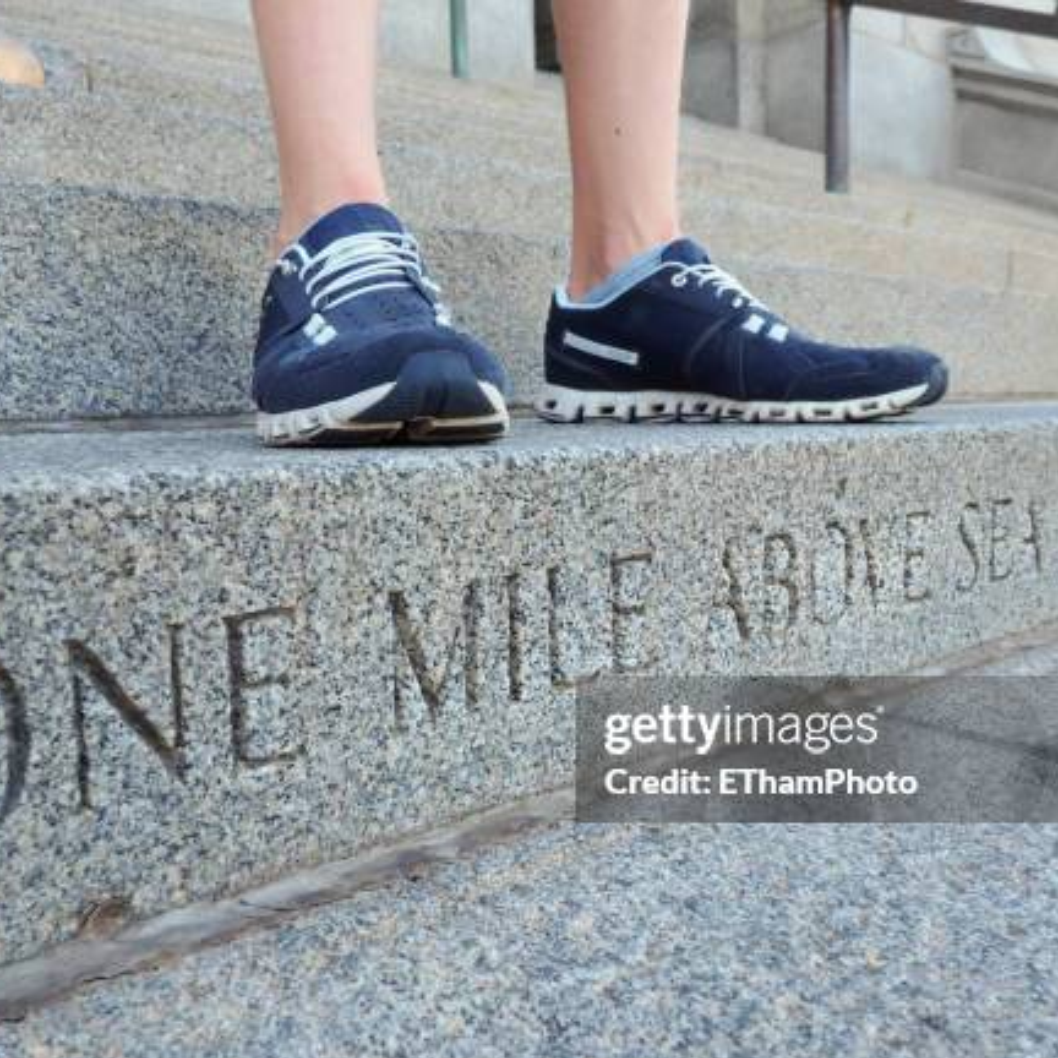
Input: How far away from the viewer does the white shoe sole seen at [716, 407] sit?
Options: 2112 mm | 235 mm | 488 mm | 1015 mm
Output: 1015 mm
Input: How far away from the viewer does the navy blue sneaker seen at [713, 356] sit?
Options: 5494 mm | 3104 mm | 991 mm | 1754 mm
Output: 991 mm
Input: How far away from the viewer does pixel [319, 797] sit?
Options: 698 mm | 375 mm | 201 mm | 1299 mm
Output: 698 mm
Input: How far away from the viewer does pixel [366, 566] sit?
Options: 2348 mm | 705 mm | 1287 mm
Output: 705 mm
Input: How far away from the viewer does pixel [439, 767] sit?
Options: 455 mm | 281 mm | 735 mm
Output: 735 mm
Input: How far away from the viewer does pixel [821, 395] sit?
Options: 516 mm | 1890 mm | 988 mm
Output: 988 mm
